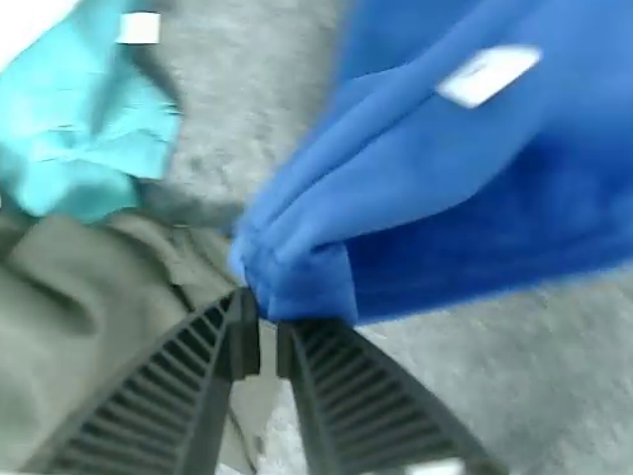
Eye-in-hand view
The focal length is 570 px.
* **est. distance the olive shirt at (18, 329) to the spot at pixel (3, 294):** 1.7cm.
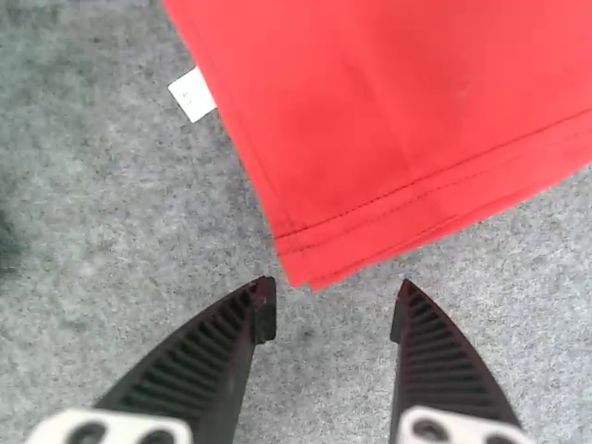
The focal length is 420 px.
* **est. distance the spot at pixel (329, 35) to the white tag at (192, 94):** 4.9cm.
